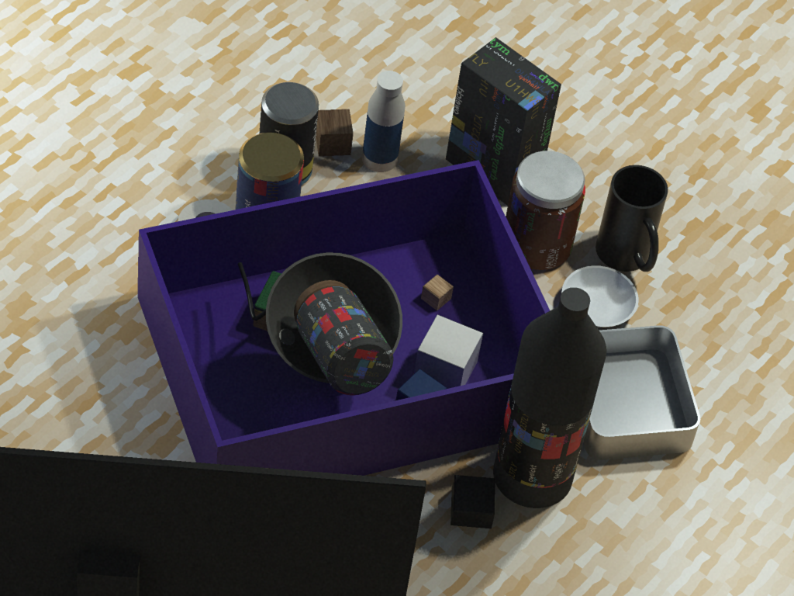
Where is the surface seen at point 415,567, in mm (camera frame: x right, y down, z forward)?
(19, 285, 2640)

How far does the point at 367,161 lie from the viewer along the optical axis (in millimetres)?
2972

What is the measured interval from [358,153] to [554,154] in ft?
0.874

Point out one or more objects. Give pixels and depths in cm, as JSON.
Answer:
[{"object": "jar", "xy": [546, 207], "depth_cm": 281.8}, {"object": "box", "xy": [501, 113], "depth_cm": 286.9}]

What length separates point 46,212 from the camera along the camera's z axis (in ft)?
9.488

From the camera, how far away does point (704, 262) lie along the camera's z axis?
9.638 feet

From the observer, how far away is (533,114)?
285.3 centimetres

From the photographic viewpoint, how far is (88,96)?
300.9cm

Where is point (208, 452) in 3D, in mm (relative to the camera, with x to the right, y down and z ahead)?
(-197, 162, 2617)

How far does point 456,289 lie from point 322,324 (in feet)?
0.910

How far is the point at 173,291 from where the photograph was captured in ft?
9.289

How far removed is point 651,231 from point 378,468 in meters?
0.424

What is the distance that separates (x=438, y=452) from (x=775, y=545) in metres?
0.377

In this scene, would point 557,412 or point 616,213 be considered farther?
point 616,213

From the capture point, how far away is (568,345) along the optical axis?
8.212 ft

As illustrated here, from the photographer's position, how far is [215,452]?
2580mm

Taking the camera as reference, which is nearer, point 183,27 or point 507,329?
point 507,329

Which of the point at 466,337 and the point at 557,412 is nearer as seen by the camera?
the point at 557,412
